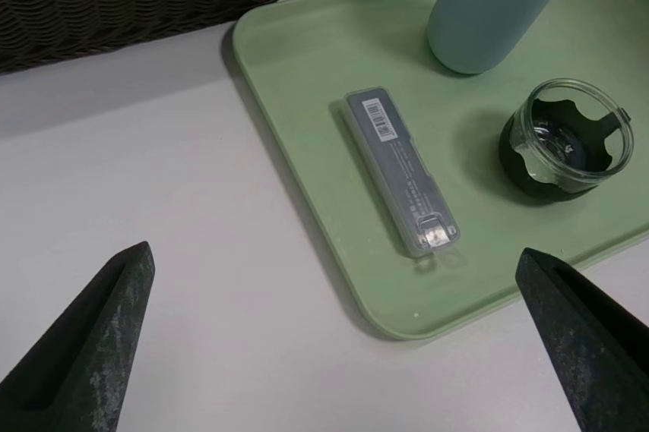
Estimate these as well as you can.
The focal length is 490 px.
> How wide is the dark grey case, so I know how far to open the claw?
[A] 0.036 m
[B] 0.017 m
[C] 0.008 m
A
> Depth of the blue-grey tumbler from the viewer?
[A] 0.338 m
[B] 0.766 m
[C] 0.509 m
A
